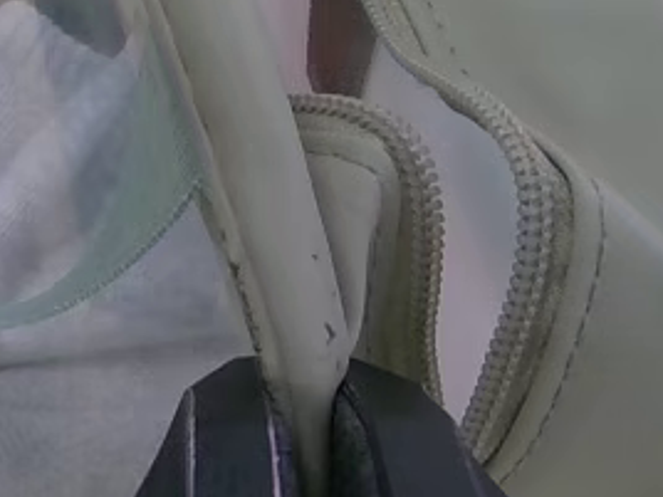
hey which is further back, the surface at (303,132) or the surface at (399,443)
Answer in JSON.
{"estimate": "surface at (303,132)"}

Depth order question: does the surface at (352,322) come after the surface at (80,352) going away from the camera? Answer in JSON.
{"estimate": false}

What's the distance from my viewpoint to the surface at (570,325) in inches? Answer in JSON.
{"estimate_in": 4.0}

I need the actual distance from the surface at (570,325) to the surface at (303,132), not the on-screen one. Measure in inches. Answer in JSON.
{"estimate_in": 1.3}

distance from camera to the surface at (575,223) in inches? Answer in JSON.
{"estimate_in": 3.9}

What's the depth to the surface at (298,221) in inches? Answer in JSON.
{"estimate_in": 3.6}

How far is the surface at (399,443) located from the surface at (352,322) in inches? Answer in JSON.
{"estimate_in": 0.7}

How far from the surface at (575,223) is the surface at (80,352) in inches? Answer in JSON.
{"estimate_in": 5.1}

